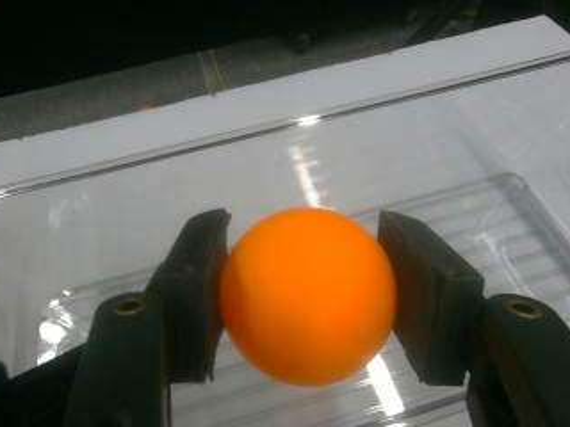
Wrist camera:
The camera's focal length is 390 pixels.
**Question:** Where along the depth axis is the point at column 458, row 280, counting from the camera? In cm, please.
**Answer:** roughly 7.0 cm

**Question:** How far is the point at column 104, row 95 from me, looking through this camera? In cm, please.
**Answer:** roughly 121.9 cm

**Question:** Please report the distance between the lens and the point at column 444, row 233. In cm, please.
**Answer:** roughly 19.0 cm

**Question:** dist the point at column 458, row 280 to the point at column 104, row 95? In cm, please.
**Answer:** roughly 136.3 cm

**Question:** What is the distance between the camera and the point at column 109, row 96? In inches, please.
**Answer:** roughly 47.9 in

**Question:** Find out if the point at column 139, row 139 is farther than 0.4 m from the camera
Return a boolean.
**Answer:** false

